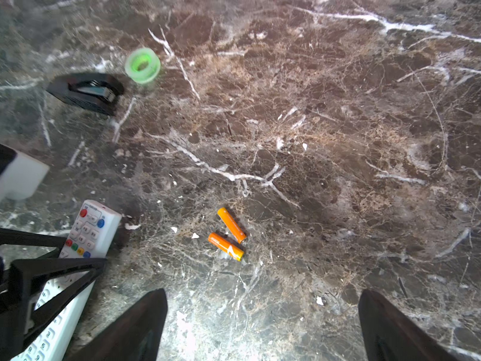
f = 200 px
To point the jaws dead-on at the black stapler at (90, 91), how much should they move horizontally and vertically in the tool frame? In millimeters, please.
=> left by 243, then up by 72
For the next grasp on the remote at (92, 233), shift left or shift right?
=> left
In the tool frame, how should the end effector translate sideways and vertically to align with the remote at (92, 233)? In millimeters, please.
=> left by 177, then down by 50
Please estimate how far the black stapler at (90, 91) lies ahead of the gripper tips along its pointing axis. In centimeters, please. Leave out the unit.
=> 25.9
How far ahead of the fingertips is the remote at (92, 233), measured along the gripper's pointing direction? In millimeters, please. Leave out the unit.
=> 111
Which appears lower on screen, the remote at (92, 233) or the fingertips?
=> the fingertips
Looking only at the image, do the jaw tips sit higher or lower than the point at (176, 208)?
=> lower
